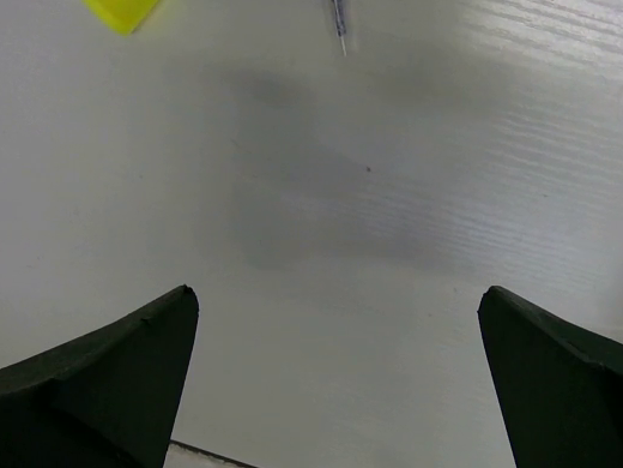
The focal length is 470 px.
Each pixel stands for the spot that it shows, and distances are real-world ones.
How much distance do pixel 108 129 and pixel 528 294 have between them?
0.742 feet

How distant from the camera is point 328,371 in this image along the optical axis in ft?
0.924

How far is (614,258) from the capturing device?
0.210 metres

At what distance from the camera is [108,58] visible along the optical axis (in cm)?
22.5

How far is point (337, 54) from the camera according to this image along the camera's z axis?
19.9 cm

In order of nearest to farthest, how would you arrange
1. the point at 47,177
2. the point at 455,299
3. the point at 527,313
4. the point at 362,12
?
the point at 527,313 → the point at 362,12 → the point at 455,299 → the point at 47,177

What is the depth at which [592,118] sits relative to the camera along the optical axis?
0.609 ft

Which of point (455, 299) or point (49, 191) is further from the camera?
point (49, 191)

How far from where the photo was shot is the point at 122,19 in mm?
201

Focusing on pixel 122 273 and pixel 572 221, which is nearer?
pixel 572 221

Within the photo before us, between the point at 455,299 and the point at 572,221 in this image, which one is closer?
the point at 572,221

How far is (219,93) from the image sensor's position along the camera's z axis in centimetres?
21.9

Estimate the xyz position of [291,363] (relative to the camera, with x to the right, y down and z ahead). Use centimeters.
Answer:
(-1.1, 7.7, 28.5)

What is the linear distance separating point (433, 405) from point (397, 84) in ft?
0.608

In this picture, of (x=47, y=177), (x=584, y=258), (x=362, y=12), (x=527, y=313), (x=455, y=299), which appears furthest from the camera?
(x=47, y=177)

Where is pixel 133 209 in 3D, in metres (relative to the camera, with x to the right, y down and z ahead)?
(-0.095, -0.013, 0.260)

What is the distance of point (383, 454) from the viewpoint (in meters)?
0.303

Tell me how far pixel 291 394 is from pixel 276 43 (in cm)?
20.4

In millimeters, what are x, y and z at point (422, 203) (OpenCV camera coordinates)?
(53, -14, 220)

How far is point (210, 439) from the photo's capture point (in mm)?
335

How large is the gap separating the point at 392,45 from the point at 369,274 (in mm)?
112

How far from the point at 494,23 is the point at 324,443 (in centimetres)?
26.5

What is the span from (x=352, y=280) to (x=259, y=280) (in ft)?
0.171
